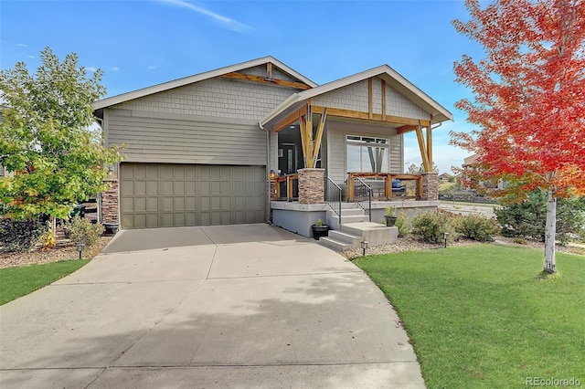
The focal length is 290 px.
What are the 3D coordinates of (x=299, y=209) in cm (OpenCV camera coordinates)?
(22, 48, 923)

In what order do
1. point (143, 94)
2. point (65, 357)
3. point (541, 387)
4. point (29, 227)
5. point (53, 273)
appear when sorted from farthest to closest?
point (143, 94), point (29, 227), point (53, 273), point (65, 357), point (541, 387)

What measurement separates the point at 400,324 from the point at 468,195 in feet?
120

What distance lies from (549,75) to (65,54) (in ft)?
35.6

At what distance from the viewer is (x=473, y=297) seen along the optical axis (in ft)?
13.9

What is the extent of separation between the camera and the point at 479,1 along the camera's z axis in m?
5.56

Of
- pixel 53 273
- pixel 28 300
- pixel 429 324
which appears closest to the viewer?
pixel 429 324

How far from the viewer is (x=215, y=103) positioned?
11.3m

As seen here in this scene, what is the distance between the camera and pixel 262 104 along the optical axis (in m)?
11.9

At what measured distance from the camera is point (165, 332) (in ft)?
11.0

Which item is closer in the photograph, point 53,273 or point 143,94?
point 53,273

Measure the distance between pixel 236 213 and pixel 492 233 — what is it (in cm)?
890

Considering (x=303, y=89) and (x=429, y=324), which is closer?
(x=429, y=324)

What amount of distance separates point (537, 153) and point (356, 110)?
5.61 m

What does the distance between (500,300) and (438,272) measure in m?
1.31

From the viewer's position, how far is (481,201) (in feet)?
104

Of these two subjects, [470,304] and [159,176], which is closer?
[470,304]

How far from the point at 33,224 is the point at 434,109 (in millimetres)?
12789

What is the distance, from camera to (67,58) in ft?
25.4

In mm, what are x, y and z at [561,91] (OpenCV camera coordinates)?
(4229, -1615, 4531)

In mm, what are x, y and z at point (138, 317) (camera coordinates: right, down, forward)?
(-2020, 1612, 3783)

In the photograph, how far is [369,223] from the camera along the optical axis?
8.48 m

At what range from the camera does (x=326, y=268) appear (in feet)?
19.4
